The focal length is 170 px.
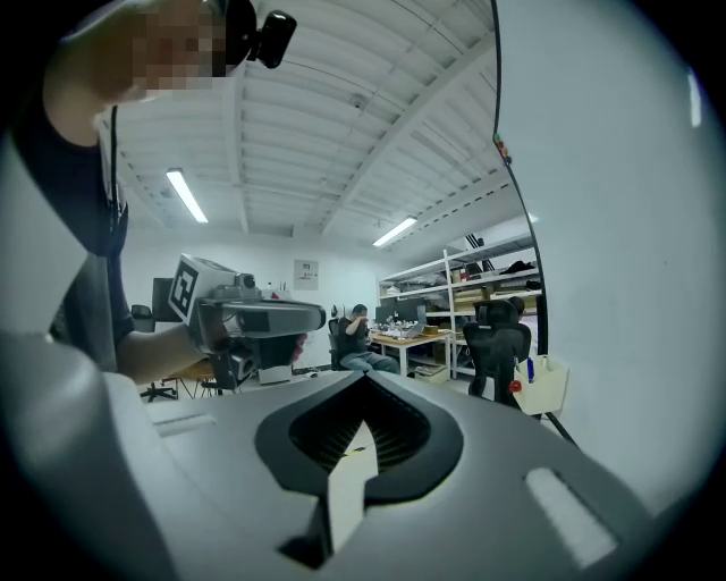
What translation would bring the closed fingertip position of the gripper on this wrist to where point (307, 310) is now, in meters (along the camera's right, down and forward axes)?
(-0.047, -0.034, 0.048)

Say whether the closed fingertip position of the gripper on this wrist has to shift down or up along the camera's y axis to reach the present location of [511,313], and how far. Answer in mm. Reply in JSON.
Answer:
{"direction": "down", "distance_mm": 89}

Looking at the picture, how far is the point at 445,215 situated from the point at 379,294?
2199 mm

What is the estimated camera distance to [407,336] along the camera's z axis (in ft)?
6.814

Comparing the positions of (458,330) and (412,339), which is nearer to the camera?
(412,339)

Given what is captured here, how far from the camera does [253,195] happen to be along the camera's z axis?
2133mm

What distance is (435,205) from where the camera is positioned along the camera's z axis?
270.1 cm

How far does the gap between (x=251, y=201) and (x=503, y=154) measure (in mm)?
3104

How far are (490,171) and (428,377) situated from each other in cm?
294.1

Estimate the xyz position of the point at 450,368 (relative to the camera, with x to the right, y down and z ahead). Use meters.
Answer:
(1.295, 1.199, 2.334)

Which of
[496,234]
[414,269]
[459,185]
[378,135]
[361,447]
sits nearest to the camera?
[361,447]

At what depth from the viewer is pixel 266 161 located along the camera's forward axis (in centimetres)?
157.9

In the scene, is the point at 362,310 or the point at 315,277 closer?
the point at 362,310

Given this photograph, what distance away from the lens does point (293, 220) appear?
3017 mm

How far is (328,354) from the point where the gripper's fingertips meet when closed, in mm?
3319

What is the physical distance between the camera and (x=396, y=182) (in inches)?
84.69

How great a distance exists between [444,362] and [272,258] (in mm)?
3520

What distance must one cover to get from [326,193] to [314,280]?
1.574 meters

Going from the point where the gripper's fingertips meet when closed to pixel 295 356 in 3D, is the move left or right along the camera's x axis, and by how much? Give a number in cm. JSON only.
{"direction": "left", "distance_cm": 8.2}

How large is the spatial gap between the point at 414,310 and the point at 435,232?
5.899ft

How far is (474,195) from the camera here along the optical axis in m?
2.105

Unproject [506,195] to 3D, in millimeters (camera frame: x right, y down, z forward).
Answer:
(2160, -1450, 2004)

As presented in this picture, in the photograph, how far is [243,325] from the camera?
0.146 meters

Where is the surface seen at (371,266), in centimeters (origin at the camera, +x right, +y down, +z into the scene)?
(12.6, -55.4, 396.4)

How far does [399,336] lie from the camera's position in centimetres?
213.5

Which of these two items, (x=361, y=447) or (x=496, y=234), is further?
(x=496, y=234)

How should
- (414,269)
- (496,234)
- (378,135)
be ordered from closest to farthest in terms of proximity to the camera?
(378,135)
(414,269)
(496,234)
